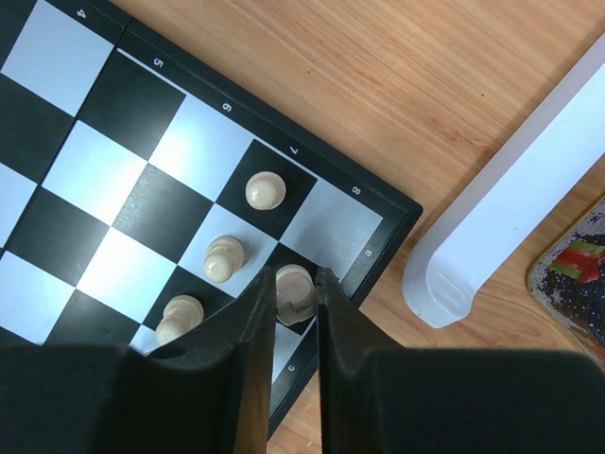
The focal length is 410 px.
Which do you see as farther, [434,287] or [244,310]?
[434,287]

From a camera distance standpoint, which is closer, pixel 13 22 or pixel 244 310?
pixel 244 310

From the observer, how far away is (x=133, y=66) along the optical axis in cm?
16.2

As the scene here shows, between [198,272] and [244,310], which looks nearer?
[244,310]

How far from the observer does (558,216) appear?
0.195 meters

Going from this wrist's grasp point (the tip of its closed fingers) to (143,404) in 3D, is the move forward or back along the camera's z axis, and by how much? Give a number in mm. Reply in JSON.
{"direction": "back", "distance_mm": 111}

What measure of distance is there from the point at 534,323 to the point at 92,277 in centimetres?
21.3

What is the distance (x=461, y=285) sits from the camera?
0.177 meters

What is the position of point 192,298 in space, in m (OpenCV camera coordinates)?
(-0.048, 0.031, 0.177)

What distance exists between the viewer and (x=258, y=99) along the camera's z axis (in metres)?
0.166

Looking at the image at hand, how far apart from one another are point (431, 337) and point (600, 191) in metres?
0.110

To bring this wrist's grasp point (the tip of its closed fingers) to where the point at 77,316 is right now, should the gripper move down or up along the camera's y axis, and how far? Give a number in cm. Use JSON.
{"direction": "down", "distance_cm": 2.0}

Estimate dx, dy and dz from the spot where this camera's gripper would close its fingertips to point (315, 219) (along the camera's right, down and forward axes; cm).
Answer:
(0.7, -2.2, 2.5)

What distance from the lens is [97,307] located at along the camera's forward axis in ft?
0.583

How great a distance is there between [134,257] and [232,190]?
51mm

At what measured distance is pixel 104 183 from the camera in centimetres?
16.9

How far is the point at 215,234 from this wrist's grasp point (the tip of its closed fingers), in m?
0.046

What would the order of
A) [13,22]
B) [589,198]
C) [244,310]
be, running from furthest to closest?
[589,198] → [13,22] → [244,310]

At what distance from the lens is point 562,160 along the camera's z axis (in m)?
0.169

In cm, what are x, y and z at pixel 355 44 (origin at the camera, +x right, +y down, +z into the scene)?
(2.4, -8.0, 17.8)

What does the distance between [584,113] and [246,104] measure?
0.464 ft

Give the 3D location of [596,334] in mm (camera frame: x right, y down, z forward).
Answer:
(117, 43, 157)

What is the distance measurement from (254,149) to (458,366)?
0.483 feet

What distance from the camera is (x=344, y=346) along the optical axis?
7.6 centimetres

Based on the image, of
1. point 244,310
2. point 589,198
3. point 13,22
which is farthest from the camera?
point 589,198

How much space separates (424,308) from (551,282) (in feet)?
0.207

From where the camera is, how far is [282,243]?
0.176m
